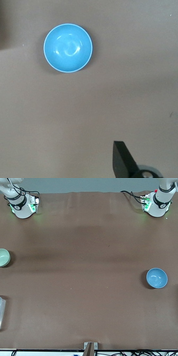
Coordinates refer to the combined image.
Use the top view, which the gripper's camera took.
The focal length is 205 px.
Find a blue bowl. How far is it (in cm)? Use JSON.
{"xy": [69, 48], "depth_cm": 60.7}
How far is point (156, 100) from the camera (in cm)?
64.2
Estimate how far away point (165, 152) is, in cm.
67.0
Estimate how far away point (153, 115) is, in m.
0.650
